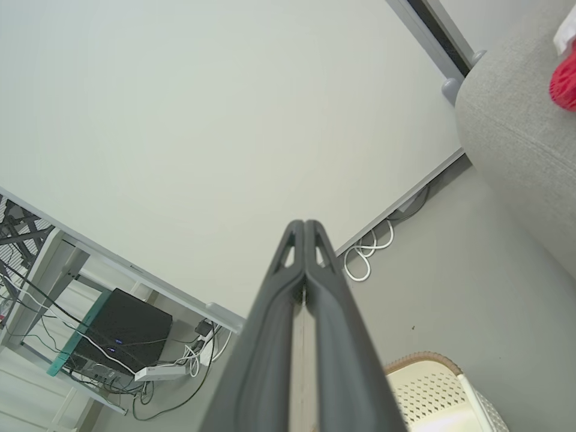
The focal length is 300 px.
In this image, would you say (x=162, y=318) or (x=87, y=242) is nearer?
(x=87, y=242)

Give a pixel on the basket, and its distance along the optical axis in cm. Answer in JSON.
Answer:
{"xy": [435, 390], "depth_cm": 43.7}

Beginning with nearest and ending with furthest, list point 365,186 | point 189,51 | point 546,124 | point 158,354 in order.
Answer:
point 546,124 → point 189,51 → point 365,186 → point 158,354

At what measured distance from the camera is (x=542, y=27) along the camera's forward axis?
29.2 cm

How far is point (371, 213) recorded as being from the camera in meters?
0.816

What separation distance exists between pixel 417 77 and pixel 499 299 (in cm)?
48.5

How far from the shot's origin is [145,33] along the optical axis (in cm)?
59.8

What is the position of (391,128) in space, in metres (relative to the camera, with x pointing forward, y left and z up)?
(0.687, -0.247, 0.210)

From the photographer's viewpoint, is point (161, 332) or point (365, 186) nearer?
point (365, 186)

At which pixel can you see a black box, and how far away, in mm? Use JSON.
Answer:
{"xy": [122, 329], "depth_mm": 1986}

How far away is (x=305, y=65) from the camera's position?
2.040 feet

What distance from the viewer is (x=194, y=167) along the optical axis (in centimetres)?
75.3

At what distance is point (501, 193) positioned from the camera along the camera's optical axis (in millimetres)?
366

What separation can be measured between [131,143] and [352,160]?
21.22 inches

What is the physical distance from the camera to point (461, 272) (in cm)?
60.1

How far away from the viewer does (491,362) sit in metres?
0.464

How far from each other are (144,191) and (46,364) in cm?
126.4

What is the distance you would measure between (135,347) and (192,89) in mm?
1892

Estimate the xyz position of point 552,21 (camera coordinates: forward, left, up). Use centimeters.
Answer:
(28.2, -28.2, 20.9)
